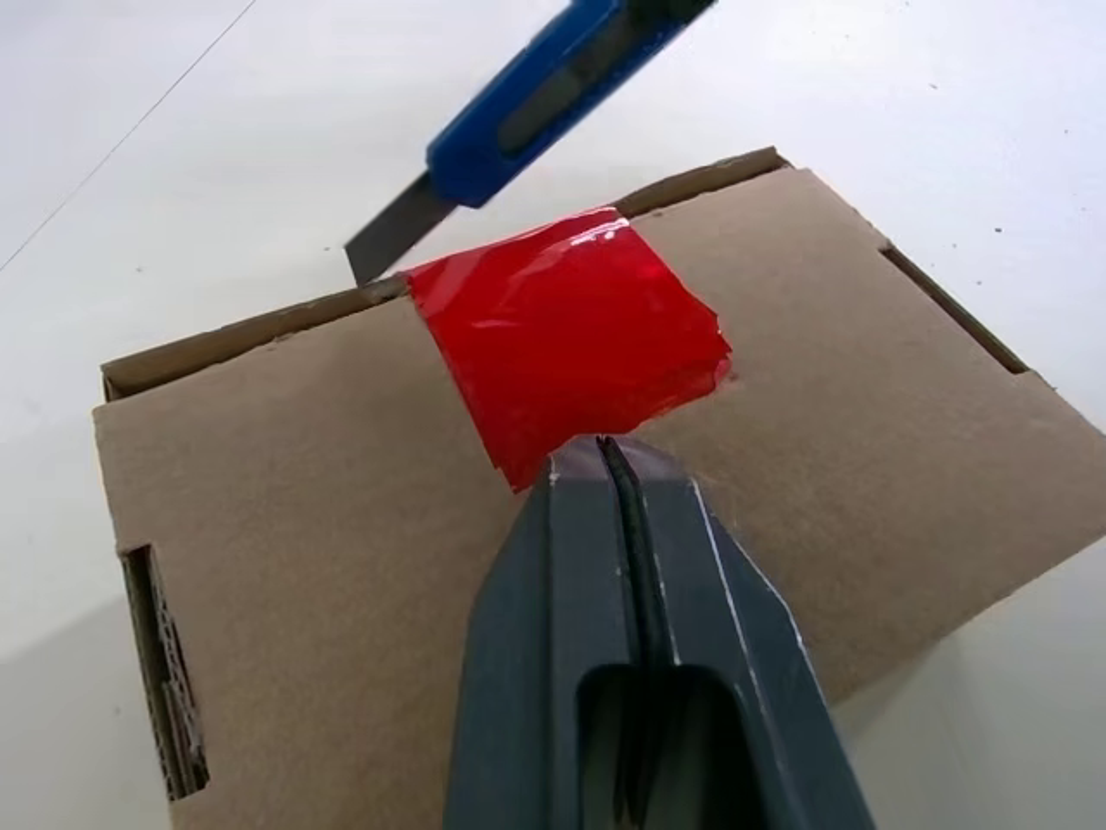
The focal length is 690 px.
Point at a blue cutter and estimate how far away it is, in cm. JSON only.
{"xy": [597, 42], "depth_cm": 9.8}
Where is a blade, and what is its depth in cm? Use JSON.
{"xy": [432, 208], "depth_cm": 12.3}
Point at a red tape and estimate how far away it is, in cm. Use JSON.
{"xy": [571, 336], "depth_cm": 12.1}
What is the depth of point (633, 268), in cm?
13.2
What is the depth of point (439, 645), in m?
0.091
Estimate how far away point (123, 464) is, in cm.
10.7
